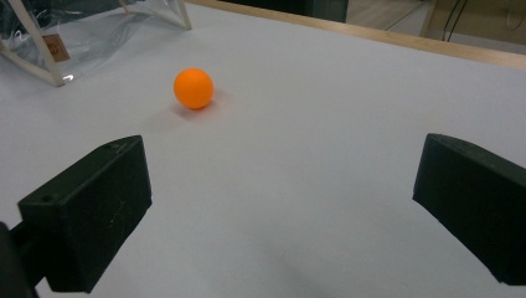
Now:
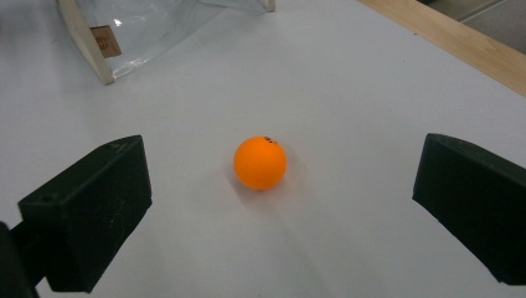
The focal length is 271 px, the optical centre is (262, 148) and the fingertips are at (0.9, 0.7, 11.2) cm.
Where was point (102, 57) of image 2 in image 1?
[53, 62]
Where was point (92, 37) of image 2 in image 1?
[44, 44]
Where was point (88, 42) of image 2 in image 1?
[41, 49]
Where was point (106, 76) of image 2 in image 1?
[57, 78]
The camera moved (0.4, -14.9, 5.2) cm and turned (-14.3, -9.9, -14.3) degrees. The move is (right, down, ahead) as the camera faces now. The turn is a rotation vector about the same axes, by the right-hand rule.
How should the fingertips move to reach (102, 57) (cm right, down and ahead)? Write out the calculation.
Match in image 1: (53, 62)
Lens distortion: small
Without the rotation = (53, 62) rotated by (14.3, 9.9, 14.3) degrees = (133, -53)
Shift in y = -53 − 57 = -110 px
Pixels from centre = -53 − 148 = -201 px
Depth = (focal length × move down − pixels from centre × move ahead) ÷ shift = (271 × (-14.9) − (-201) × 5.2) ÷ (-110) = (-4037.9 − (-1045.2)) ÷ (-110) = -2992.7 ÷ (-110) = 27.2 cm
Right of the camera ≈ -16.3 cm
Down from the camera ≈ -9.2 cm
From the fingertips = (right, down, depth) − fingertips = (-16.3, -9.2, 27.2) − (0.9, 0.7, 11.2) = (-17.2, -9.9, 16.0) cm
Between the fingers? no
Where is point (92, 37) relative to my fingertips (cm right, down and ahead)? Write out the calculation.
Match in image 1: (44, 44)
Lens distortion: small
Without the rotation = (44, 44) rotated by (14.3, 9.9, 14.3) degrees = (126, -76)
Shift in y = -76 − 37 = -113 px
Pixels from centre = -76 − 148 = -224 px
Depth = (focal length × move down − pixels from centre × move ahead) ÷ shift = (271 × (-14.9) − (-224) × 5.2) ÷ (-113) = (-4037.9 − (-1164.8)) ÷ (-113) = -2873.1 ÷ (-113) = 25.4 cm
Right of the camera ≈ -16.1 cm
Down from the camera ≈ -10.6 cm
From the fingertips = (right, down, depth) − fingertips = (-16.1, -10.6, 25.4) − (0.9, 0.7, 11.2) = (-17.0, -11.3, 14.2) cm
Between the fingers? no
